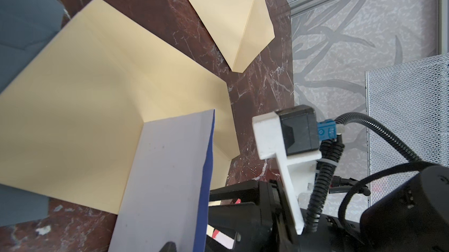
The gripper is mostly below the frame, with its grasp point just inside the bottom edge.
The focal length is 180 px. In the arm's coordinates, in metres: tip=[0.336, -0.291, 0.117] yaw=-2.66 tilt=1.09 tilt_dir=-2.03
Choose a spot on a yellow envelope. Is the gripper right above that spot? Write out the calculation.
Yellow envelope: pixel (56, 133)
Going straight down, the gripper lands at: (125, 217)
Error right in the picture ≈ -0.047 m
Error up in the picture ≈ 0.061 m
Picture right, in the arm's axes = (cos(yaw), sin(yaw)) = (cos(-2.66), sin(-2.66)) = (-0.886, -0.463)
Picture up, in the arm's axes = (-sin(yaw), cos(yaw)) = (0.463, -0.886)
Move = error right × picture right + error up × picture up = -0.047 × (-0.886, -0.463) + 0.061 × (0.463, -0.886) = (0.070, -0.032) m
New position = tip + move = (0.336, -0.291) + (0.070, -0.032) = (0.406, -0.323) m
Length of the move = √(0.070² + (-0.032)²) = 0.077 m
Lined up (within 0.02 m)? 0.077 ≥ 0.02, so no
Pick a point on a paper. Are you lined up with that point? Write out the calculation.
Paper: pixel (232, 12)
Going straight down, the gripper lands at: (125, 217)
Error right in the picture ≈ 0.151 m
Error up in the picture ≈ 0.270 m
Picture right, in the arm's axes = (cos(yaw), sin(yaw)) = (cos(-2.66), sin(-2.66)) = (-0.886, -0.463)
Picture up, in the arm's axes = (-sin(yaw), cos(yaw)) = (0.463, -0.886)
Move = error right × picture right + error up × picture up = 0.151 × (-0.886, -0.463) + 0.270 × (0.463, -0.886) = (-0.009, -0.309) m
New position = tip + move = (0.336, -0.291) + (-0.009, -0.309) = (0.327, -0.600) m
Length of the move = √((-0.009)² + (-0.309)²) = 0.309 m
Lined up (within 0.02 m)? 0.309 ≥ 0.02, so no
